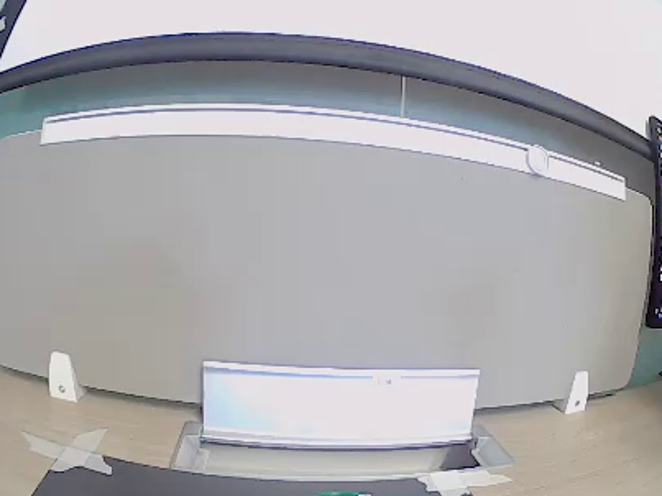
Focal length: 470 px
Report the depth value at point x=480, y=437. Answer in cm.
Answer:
48.4 centimetres or so.
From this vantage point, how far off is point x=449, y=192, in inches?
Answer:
Somewhere near 19.5 inches.
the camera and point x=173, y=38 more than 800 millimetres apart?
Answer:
No.
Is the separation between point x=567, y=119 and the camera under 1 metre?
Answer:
Yes.
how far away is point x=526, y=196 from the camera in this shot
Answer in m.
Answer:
It's 0.507 metres away.
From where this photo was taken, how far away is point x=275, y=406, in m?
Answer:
Roughly 0.481 metres from the viewpoint.
